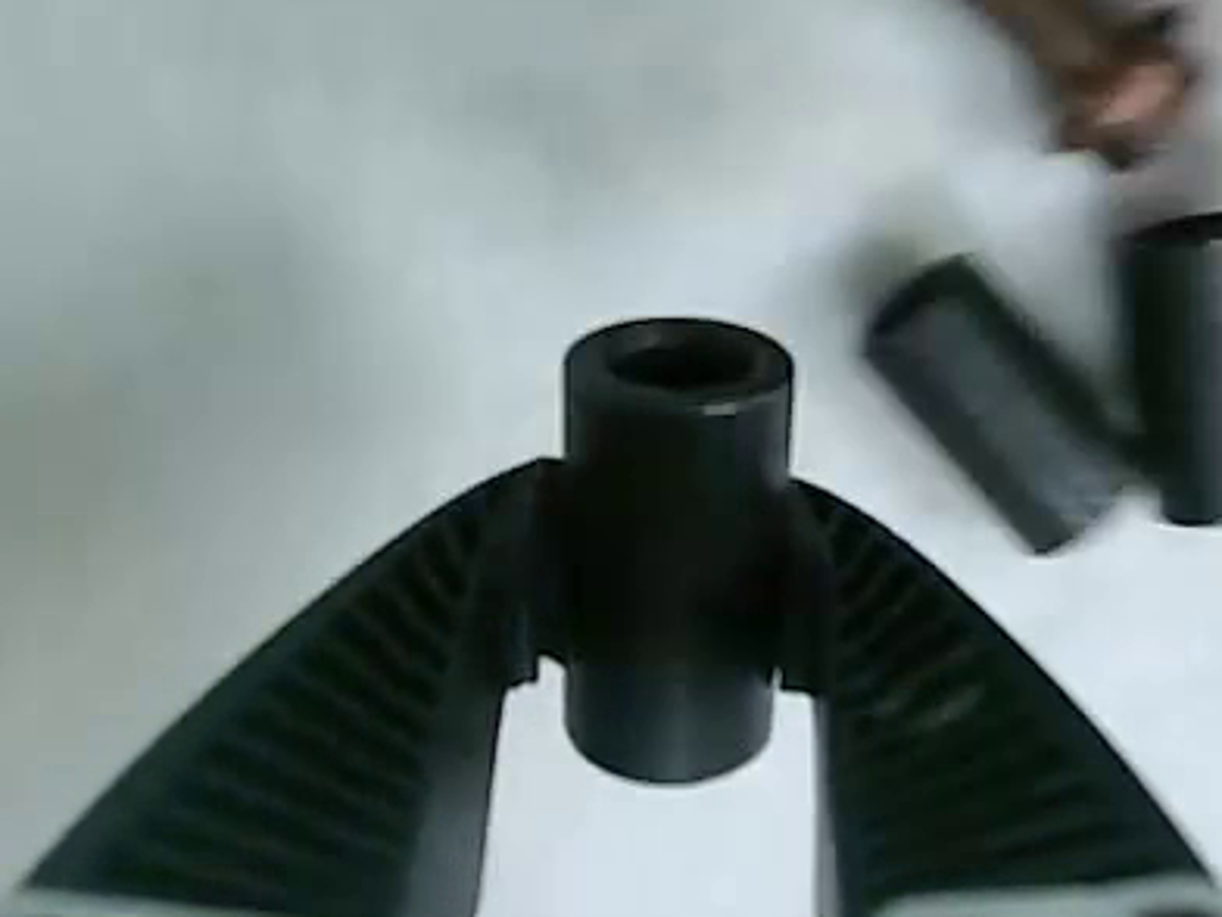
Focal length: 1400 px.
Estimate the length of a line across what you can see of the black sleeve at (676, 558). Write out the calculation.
True size: about 4.2 cm
Endpoints: (676, 319), (676, 784)
Apparent size = 784 - 319 = 465 px
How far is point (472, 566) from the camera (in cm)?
11.3
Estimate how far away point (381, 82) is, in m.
0.166
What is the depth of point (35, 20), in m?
0.164
